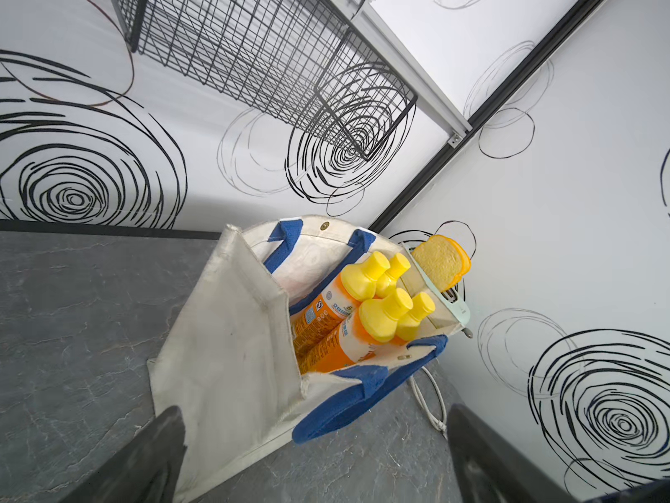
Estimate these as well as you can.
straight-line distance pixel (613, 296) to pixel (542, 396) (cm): 26
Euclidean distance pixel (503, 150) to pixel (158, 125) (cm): 77
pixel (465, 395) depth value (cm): 80
